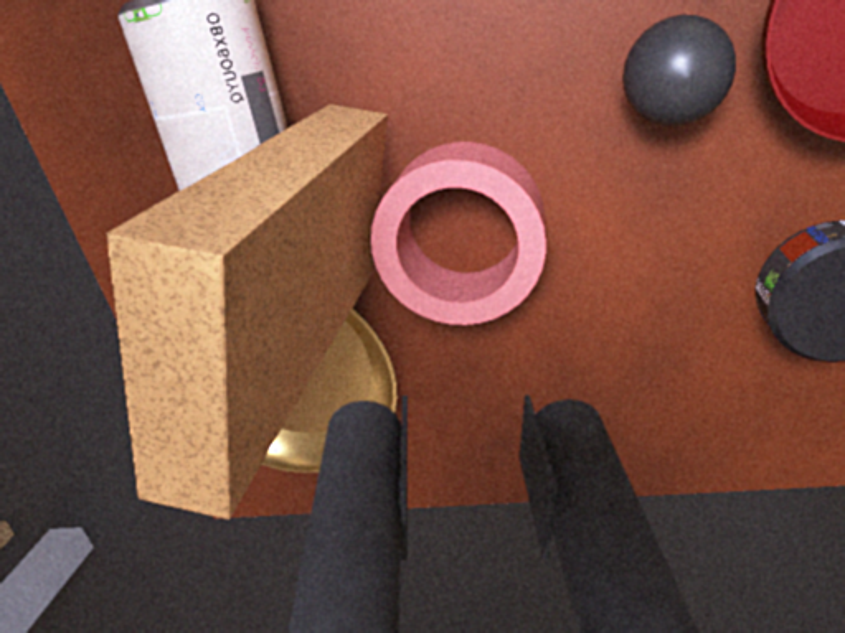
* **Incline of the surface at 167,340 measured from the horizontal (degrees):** 0
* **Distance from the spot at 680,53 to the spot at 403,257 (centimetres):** 19.3
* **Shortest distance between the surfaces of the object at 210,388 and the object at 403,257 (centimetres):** 0.7
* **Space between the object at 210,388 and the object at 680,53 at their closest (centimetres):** 14.1
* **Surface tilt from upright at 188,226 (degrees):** 0
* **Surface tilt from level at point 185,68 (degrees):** 12
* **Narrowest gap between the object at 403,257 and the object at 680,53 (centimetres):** 7.1
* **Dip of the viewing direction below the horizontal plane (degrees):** 61
